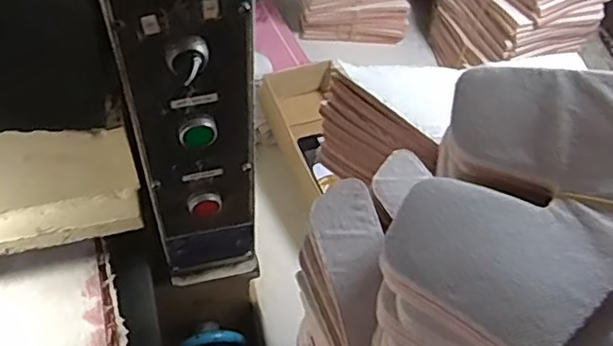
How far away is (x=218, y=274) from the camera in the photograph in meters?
0.674

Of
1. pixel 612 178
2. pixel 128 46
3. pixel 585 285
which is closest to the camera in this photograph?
pixel 585 285

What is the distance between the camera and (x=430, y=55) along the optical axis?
109.8cm

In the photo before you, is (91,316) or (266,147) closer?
(91,316)

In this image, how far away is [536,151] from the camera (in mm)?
251

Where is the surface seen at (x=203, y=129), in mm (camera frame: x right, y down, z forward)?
(-81, -34, 467)

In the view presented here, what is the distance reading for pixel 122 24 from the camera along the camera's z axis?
1.253 ft

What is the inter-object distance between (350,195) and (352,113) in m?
0.084

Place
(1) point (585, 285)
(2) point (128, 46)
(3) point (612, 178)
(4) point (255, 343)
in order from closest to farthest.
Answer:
(1) point (585, 285), (3) point (612, 178), (2) point (128, 46), (4) point (255, 343)

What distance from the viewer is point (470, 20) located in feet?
3.127

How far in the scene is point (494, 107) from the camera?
26.3 cm

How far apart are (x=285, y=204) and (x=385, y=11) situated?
1.232 feet

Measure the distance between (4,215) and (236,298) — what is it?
0.313 m

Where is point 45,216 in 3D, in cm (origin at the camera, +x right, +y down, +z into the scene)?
(-24.7, 4.1, 54.8)

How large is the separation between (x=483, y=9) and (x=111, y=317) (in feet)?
2.250

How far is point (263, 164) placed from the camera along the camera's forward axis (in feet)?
2.995

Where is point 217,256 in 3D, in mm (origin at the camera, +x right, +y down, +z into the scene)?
(-98, 91, 653)

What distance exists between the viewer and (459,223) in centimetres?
22.7

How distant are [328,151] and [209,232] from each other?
218 mm

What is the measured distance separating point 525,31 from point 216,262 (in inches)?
21.18

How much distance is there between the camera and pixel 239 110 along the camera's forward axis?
47.6cm

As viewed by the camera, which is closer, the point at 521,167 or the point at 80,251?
the point at 521,167

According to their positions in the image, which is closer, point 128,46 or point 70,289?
point 128,46
